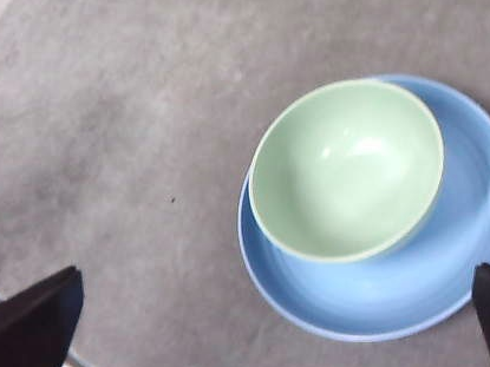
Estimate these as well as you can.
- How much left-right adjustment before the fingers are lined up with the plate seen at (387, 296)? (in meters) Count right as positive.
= 0.073
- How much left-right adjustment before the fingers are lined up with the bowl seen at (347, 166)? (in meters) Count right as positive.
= 0.055
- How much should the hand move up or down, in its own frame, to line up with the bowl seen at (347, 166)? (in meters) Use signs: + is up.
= -0.087
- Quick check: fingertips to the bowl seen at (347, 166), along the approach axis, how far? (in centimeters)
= 27.9
